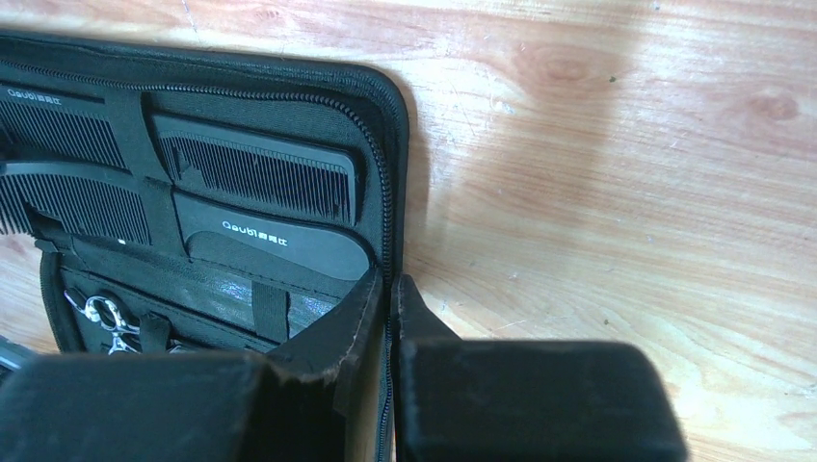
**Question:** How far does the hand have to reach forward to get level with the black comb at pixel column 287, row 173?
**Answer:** About 2.2 cm.

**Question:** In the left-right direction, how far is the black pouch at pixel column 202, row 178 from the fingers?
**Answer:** Left 7.1 cm.

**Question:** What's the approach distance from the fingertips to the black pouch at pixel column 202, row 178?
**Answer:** About 3.3 cm.

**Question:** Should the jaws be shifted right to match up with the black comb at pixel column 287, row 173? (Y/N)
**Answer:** N.

